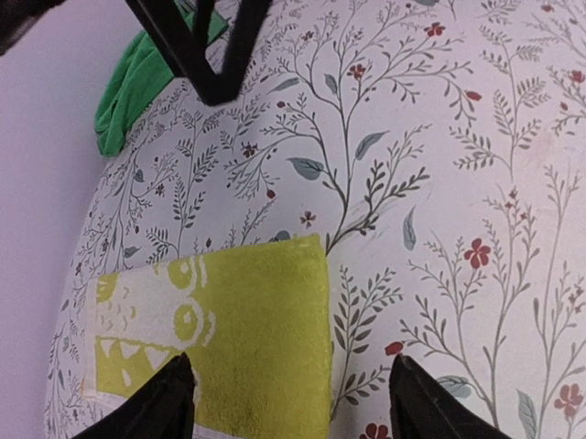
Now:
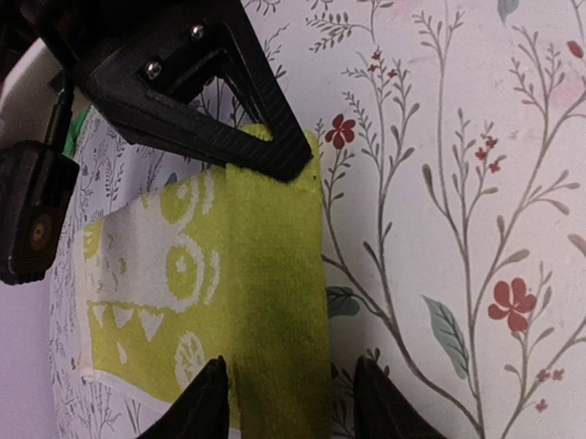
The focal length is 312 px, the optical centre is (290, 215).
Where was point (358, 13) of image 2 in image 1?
[499, 144]
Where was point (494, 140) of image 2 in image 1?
[582, 290]
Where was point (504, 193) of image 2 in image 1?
[580, 328]
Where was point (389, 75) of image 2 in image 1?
[521, 217]
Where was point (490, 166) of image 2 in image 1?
[575, 308]
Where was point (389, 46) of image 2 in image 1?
[523, 189]
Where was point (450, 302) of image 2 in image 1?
[533, 394]
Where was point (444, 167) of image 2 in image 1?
[547, 303]
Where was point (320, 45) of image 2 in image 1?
[463, 162]
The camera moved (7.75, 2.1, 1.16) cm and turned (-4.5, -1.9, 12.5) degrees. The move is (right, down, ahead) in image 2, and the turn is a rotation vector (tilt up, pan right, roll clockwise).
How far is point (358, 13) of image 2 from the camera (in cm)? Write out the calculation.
In image 1: (499, 144)
Lens distortion: too large to triangulate
Depth ≈ 12.7 cm
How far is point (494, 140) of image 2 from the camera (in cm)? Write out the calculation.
In image 1: (582, 290)
Lens distortion: too large to triangulate
Depth ≈ 8.4 cm
